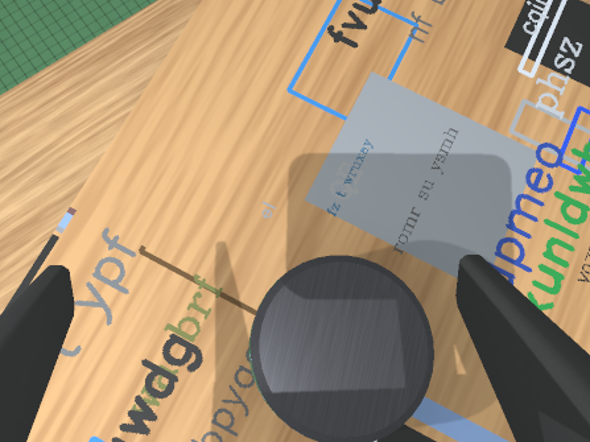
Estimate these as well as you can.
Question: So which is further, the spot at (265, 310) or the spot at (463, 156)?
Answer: The spot at (463, 156)

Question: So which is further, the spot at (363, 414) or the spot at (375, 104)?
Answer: The spot at (375, 104)

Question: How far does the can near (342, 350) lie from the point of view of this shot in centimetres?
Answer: Approx. 28.8 cm

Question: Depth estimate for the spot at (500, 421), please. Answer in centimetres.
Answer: Approx. 32.2 cm

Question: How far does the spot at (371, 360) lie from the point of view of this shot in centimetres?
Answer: Approx. 28.8 cm

